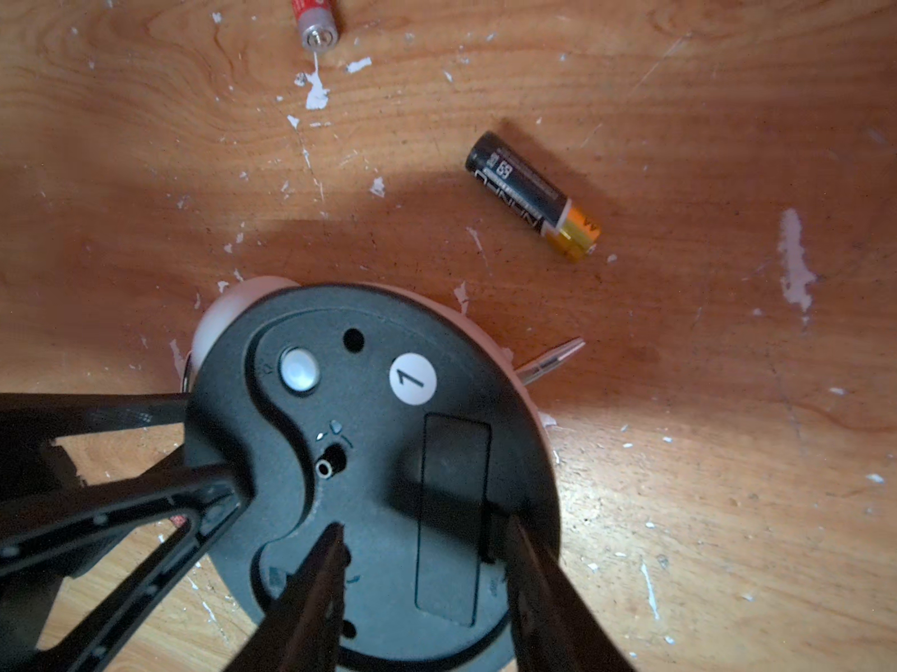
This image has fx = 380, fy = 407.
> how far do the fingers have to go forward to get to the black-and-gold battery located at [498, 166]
about 6.8 centimeters
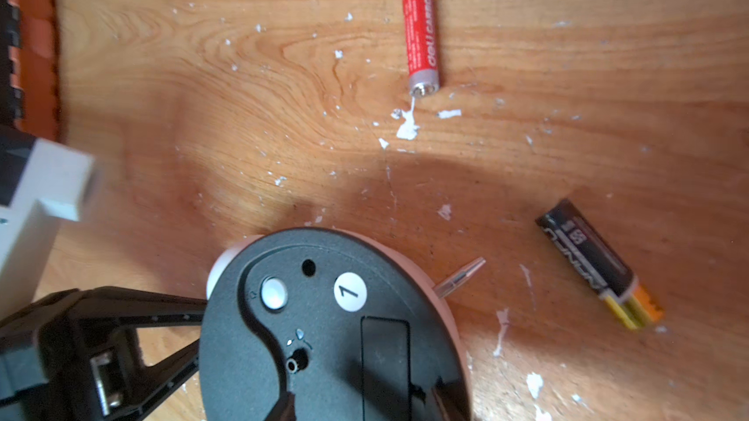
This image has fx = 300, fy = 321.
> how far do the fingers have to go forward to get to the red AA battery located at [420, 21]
about 9.5 centimeters
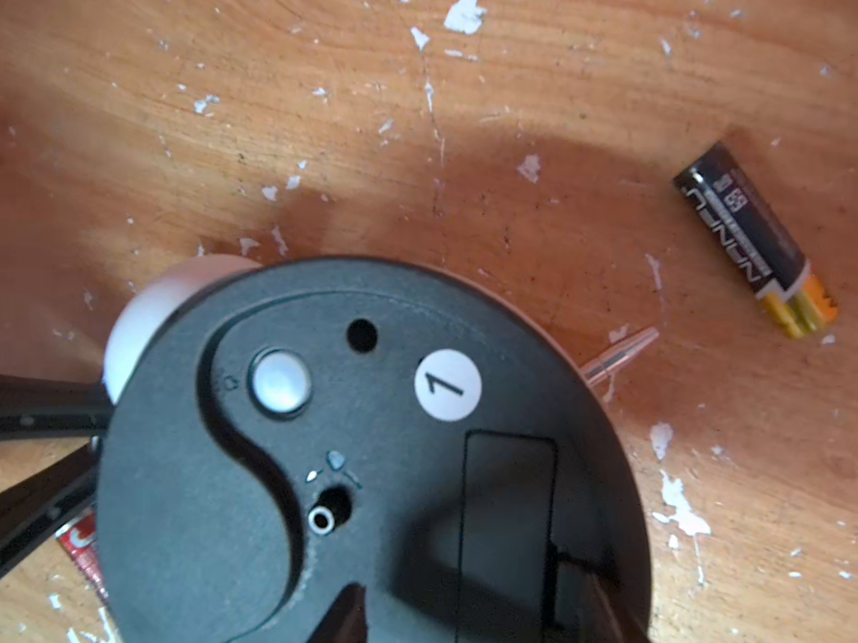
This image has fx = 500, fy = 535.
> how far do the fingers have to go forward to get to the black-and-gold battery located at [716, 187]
about 5.9 centimeters
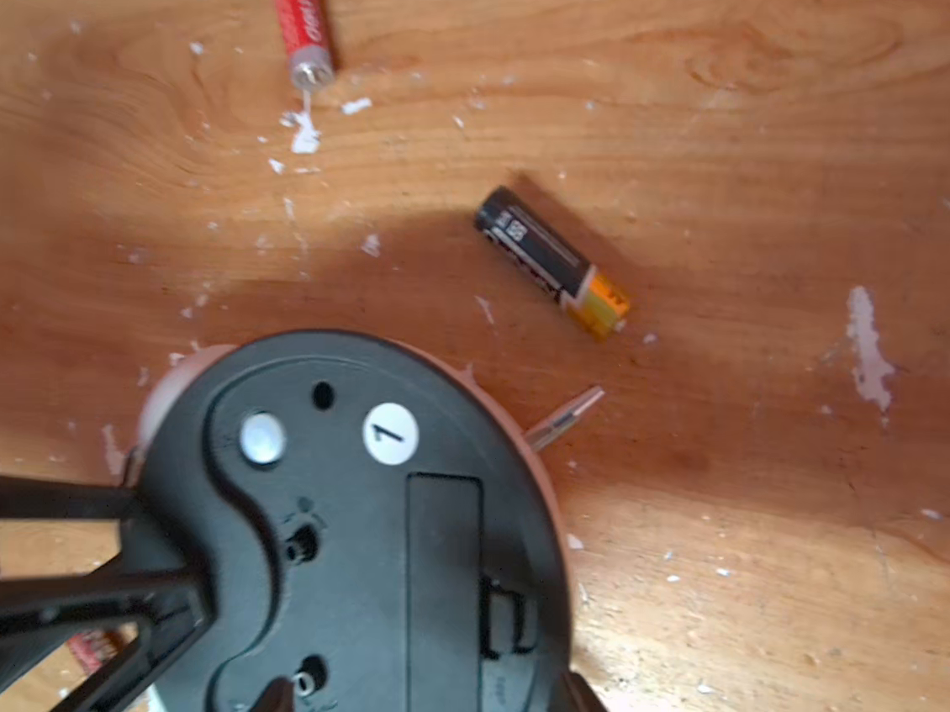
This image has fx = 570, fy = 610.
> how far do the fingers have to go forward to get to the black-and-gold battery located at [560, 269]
about 8.5 centimeters
